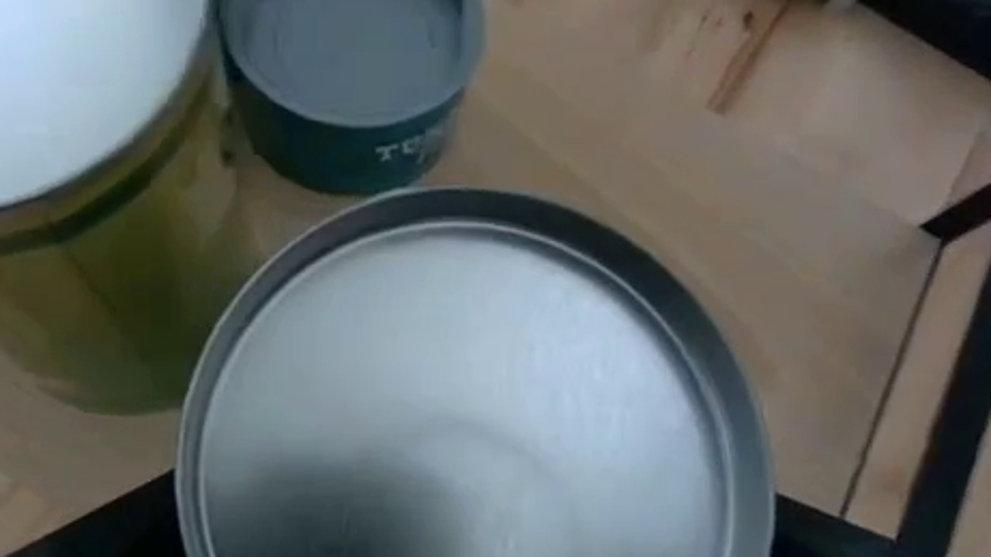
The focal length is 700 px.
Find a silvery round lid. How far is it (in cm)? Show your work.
Position in the image: (474, 480)
Edges: (179, 470), (768, 475)
Span in the image = √((768 - 179)² + (475 - 470)²) = 589 px
Actual span ≈ 7.0 cm
Distance = focal length × actual span / span in the image = 700 × 7.0 / 589 = 8.3 cm
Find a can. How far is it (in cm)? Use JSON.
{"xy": [87, 272], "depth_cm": 10.0}
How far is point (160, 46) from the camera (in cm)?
8.9
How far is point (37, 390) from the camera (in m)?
0.171
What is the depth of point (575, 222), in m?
0.091
